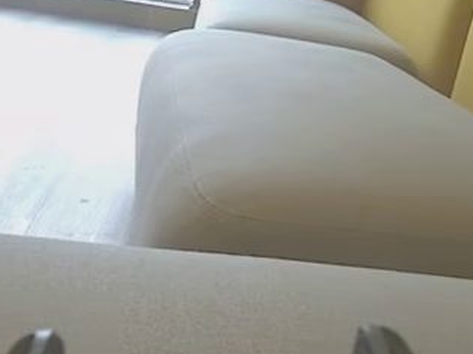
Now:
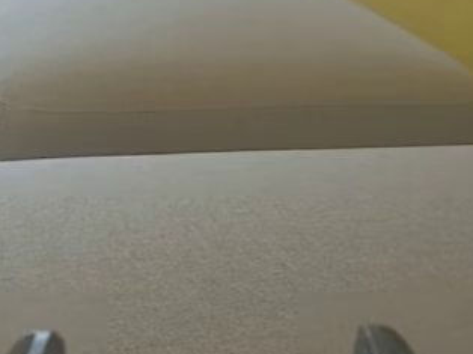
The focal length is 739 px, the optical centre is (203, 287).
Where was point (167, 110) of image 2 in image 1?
[354, 230]
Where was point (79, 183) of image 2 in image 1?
[284, 279]
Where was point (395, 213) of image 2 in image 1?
out of view
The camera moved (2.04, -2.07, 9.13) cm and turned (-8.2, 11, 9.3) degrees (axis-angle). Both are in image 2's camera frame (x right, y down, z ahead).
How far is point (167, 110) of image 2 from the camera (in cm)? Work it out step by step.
Same point in image 1: (354, 230)
Lens distortion: small
Corrected for the turn = (354, 230) rotated by (8.2, -11, -9.3) degrees = (192, 111)
Disparity in x = 192 - 167 = 25 px
Pixels from centre = 192 - 203 = -11 px
Depth = (focal length * move right - pixels from centre * move ahead) / disparity = (739 * 2.04 - (-11) * 9.13) / 25 = (1507.56 - (-100.43)) / 25 = 1607.99 / 25 = 64.3 cm
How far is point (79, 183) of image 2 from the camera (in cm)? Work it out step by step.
Same point in image 1: (284, 279)
Lens distortion: small
Corrected for the turn = (284, 279) rotated by (8.2, -11, -9.3) degrees = (131, 171)
Disparity in x = 131 - 79 = 52 px
Pixels from centre = 131 - 203 = -72 px
Depth = (focal length * move right - pixels from centre * move ahead) / disparity = (739 * 2.04 - (-72) * 9.13) / 52 = (1507.56 - (-657.36)) / 52 = 2164.92 / 52 = 41.6 cm
